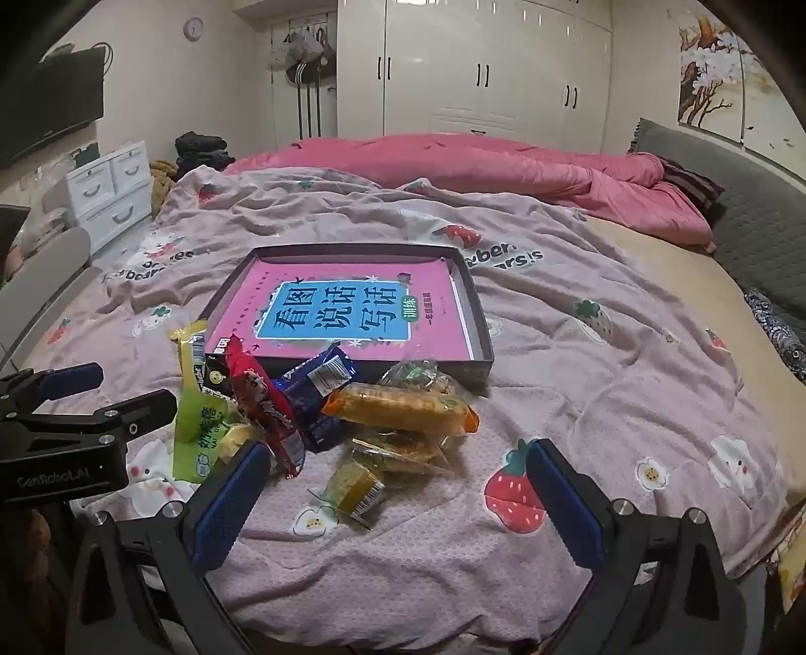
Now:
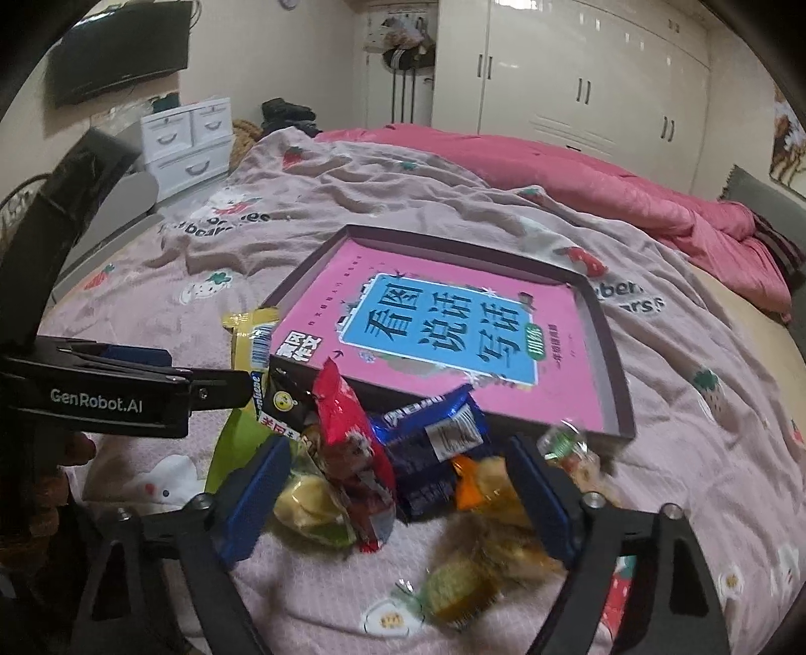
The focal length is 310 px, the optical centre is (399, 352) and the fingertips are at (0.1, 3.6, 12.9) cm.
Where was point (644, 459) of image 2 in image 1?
[515, 380]
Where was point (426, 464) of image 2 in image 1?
[315, 401]
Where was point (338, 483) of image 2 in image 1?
[253, 417]
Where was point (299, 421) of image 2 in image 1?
[229, 389]
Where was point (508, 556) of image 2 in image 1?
[378, 451]
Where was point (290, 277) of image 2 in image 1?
[214, 298]
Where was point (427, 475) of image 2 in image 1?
[317, 409]
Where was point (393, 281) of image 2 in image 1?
[294, 286]
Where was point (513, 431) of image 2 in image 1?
[381, 371]
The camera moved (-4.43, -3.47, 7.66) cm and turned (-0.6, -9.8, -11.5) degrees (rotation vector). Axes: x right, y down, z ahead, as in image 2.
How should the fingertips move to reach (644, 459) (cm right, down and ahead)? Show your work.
Same point in image 1: (515, 380)
Lens distortion: too large to triangulate
Depth ≈ 17.1 cm
Right of the camera ≈ 18.8 cm
Down from the camera ≈ 8.2 cm
From the fingertips = (right, down, depth) - fingertips = (18.8, 8.2, 17.1) - (0.1, 3.6, 12.9) = (18.7, 4.6, 4.2) cm
Would closing now pinch that exact spot? no
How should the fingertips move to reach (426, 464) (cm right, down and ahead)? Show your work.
Same point in image 1: (315, 401)
Lens distortion: small
Without the rotation = (315, 401) rotated by (0.6, 9.8, 11.5) degrees = (362, 384)
Parallax in y = 384 - 464 = -80 px
Pixels from centre = 384 - 352 = 32 px
Depth = (focal length × move down - pixels from centre × move ahead) / parallax = (310 × (-3.47) - 32 × 7.66) / (-80) = (-1075.7 - 245.12) / (-80) = -1320.82 / (-80) = 16.5 cm
Right of the camera ≈ 1.5 cm
Down from the camera ≈ 6.3 cm
From the fingertips = (right, down, depth) - fingertips = (1.5, 6.3, 16.5) - (0.1, 3.6, 12.9) = (1.4, 2.7, 3.6) cm
Would closing now pinch that exact spot? no
